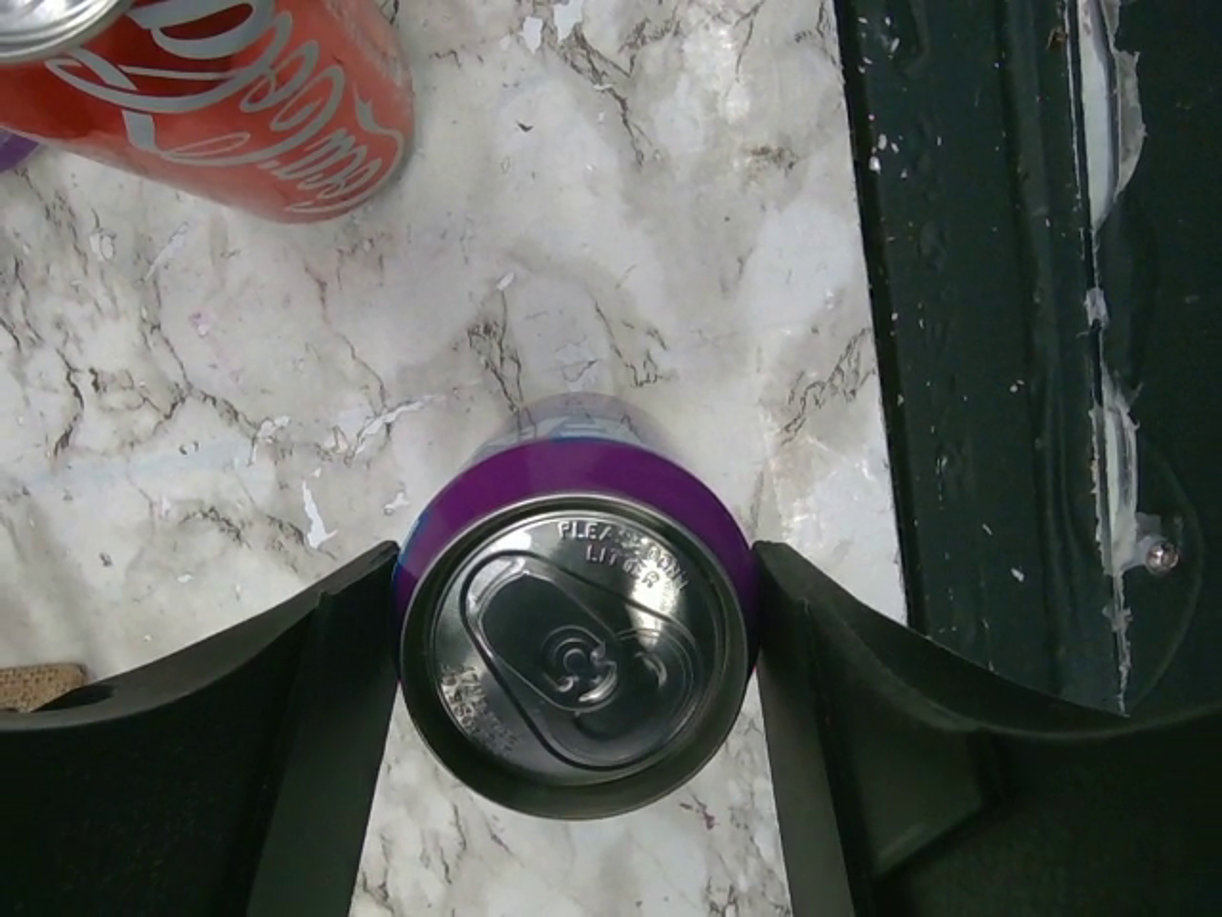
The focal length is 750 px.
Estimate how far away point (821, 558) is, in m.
0.235
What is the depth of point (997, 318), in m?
0.223
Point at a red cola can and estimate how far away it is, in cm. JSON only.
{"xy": [264, 106], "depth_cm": 12.9}
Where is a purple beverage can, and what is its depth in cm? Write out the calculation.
Position in the image: (575, 577)
Edge pixels: (440, 759), (709, 491)
Size in the image = √((709 − 440)² + (759 − 491)²) = 380 px
Actual size ≈ 6.1 cm
Distance from the camera = focal length × actual size / size in the image = 750 × 6.1 / 380 = 12.0 cm
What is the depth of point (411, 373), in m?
0.219
